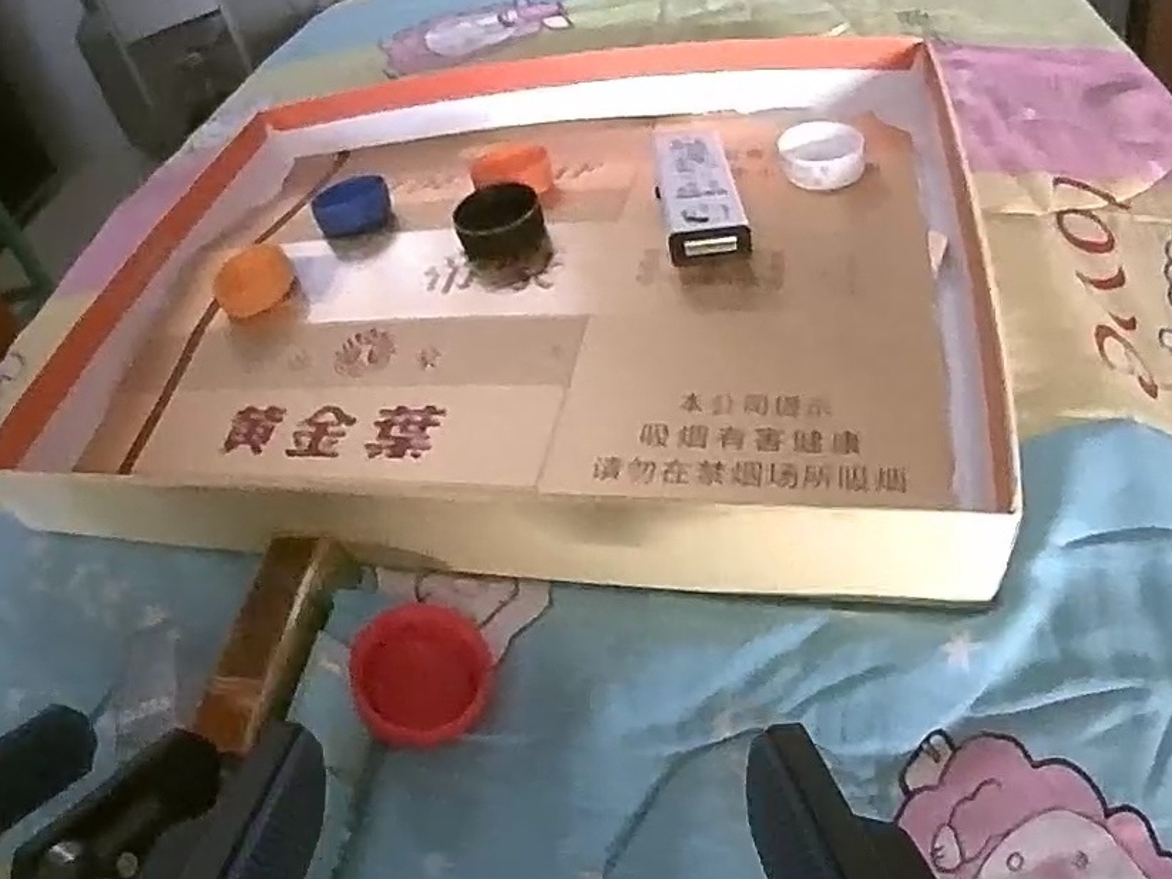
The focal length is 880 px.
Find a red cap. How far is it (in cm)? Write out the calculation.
Location: (419, 657)
Endpoints: (349, 675), (492, 675)
Apparent size = 492 − 349 = 143 px
True size ≈ 3.1 cm
Distance = focal length × true size / apparent size = 880 × 3.1 / 143 = 19.1 cm
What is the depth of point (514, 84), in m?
0.337
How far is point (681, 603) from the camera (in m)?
0.192
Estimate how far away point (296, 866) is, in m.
0.100
